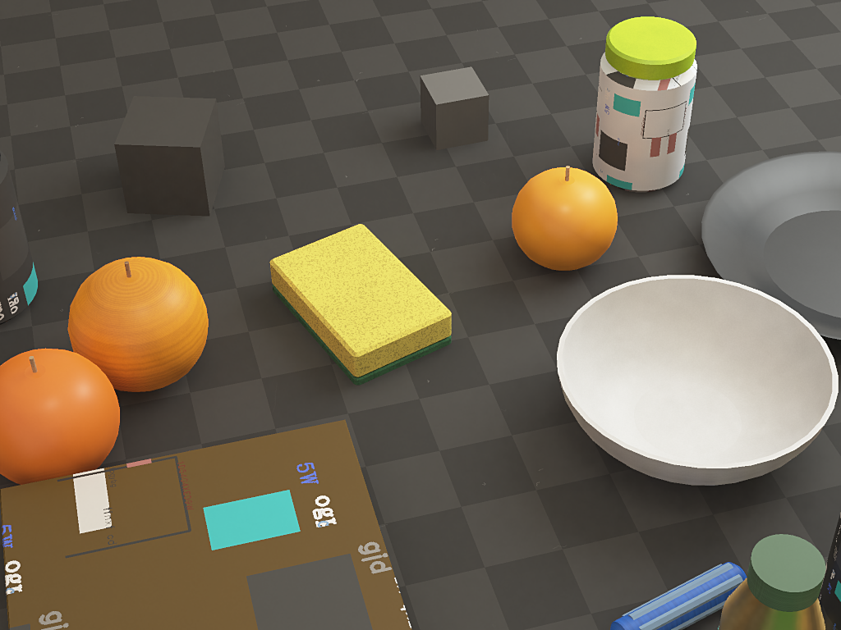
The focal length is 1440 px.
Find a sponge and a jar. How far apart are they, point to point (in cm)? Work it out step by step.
Sponge: at (360, 303), depth ~ 87.6 cm
Jar: at (645, 103), depth ~ 94.2 cm
Offset in the image plane ~ 22.5 cm
Depth offset = 94.2 - 87.6 = 6.6 cm
Straight-line distance = sqrt(offset in the image plane**2 + depth offset**2) = sqrt(22.5**2 + 6.6**2) = 23.4 cm
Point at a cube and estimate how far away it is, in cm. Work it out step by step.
Location: (454, 108)
Opposite edges: (448, 70), (461, 146)
Apparent size = sqrt((461 - 448)**2 + (146 - 70)**2) = 77 px
Real size ~ 5.5 cm
Distance = focal length * real size / apparent size = 1440 * 5.5 / 77 = 102.9 cm
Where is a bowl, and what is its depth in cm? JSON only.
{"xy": [696, 378], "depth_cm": 85.5}
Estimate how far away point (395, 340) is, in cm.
85.4
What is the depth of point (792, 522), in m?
0.78
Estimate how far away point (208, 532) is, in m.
0.74
